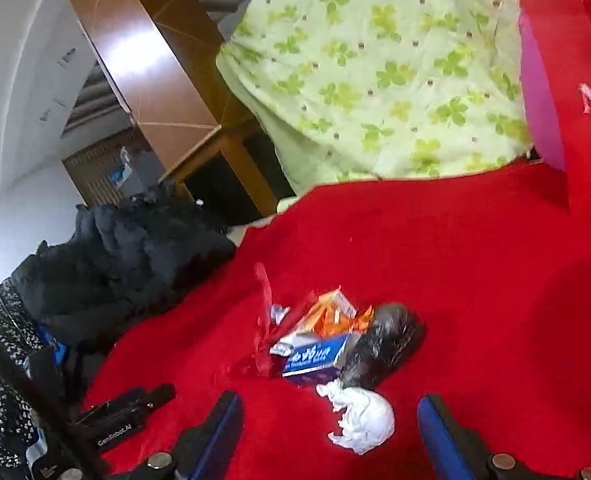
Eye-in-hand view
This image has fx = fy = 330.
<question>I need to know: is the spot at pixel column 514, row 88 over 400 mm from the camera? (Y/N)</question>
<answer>Y</answer>
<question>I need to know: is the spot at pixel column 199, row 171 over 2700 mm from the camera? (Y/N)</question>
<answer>N</answer>
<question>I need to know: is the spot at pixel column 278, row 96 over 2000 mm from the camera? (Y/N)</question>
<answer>N</answer>
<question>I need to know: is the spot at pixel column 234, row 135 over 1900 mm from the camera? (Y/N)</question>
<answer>N</answer>
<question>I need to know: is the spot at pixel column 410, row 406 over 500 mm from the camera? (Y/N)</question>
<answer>N</answer>
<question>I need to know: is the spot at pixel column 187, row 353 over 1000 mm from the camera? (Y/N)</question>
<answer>N</answer>
